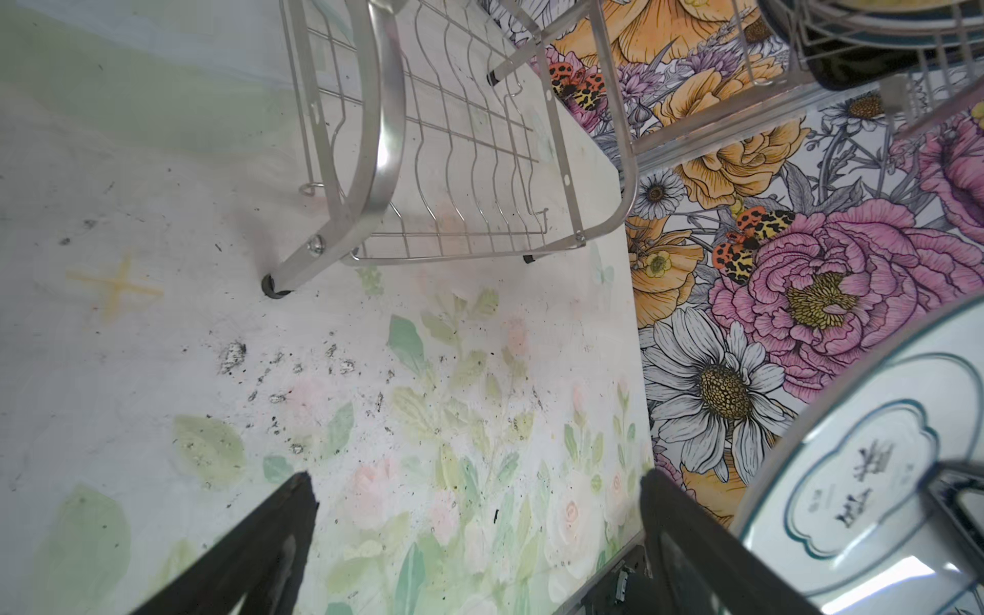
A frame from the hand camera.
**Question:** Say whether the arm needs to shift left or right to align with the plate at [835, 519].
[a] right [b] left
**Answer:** [a] right

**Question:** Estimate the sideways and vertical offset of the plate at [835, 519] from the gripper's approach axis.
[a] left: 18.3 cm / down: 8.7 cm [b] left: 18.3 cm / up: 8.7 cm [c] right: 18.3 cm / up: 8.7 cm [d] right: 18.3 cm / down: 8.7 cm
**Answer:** [d] right: 18.3 cm / down: 8.7 cm

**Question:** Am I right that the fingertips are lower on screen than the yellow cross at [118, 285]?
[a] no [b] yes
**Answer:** [b] yes

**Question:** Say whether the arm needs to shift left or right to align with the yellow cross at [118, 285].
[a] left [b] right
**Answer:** [a] left

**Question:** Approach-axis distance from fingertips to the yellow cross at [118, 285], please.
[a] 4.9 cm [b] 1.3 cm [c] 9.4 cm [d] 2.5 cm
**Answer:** [c] 9.4 cm

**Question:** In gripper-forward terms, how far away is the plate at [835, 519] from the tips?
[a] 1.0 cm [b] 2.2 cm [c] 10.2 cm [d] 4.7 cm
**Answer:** [d] 4.7 cm

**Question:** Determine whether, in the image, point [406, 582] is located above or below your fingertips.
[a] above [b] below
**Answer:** [b] below

